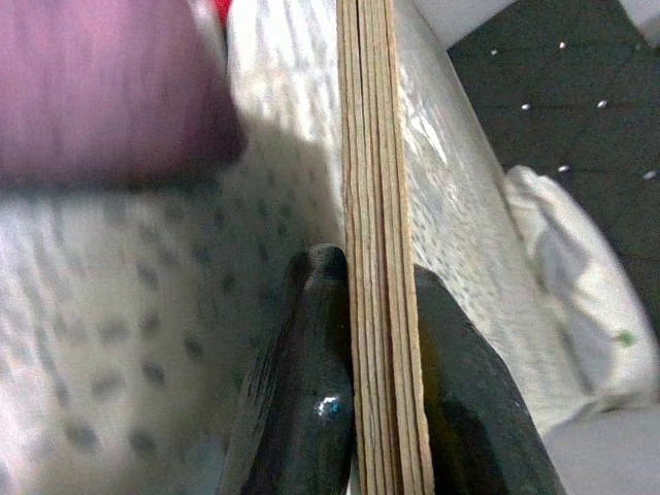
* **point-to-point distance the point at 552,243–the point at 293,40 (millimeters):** 873
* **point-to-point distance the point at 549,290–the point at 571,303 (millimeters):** 52
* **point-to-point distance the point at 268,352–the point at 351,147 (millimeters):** 36
